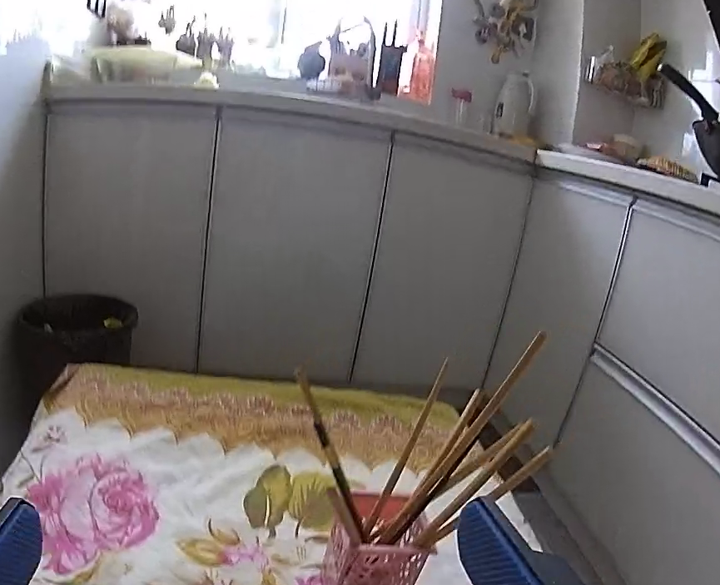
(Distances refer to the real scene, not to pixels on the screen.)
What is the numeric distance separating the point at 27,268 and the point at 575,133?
162.1 centimetres

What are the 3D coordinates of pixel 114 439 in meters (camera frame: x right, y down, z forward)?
(-0.290, 0.173, 0.544)

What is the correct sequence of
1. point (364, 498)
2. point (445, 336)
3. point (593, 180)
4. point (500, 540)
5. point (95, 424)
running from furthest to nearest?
point (445, 336)
point (593, 180)
point (95, 424)
point (364, 498)
point (500, 540)

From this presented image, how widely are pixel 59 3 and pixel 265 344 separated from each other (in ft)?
3.270

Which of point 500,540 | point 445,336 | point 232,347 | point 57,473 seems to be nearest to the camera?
point 500,540

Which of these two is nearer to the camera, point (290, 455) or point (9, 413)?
point (290, 455)

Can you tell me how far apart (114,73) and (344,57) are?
2.533 feet

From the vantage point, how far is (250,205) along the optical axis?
1.149 m

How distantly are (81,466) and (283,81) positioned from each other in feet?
4.674

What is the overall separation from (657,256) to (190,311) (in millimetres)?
1043

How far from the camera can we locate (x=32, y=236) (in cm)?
97.3

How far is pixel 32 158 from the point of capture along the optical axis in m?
0.927

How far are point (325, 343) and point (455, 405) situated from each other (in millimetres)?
461

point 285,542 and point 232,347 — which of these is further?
point 232,347

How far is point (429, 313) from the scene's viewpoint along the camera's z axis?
135.1 cm

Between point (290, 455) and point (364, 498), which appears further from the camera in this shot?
point (290, 455)

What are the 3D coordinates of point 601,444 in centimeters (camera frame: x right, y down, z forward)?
(51.4, 28.9, 95.1)

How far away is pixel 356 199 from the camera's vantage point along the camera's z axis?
47.53 inches

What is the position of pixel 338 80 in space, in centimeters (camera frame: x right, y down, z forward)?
(-4.3, -67.1, 153.1)

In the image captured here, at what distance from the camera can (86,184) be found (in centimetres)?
103.6

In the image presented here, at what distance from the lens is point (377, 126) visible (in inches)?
45.97

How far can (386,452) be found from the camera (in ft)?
2.169

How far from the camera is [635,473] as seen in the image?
0.839 m
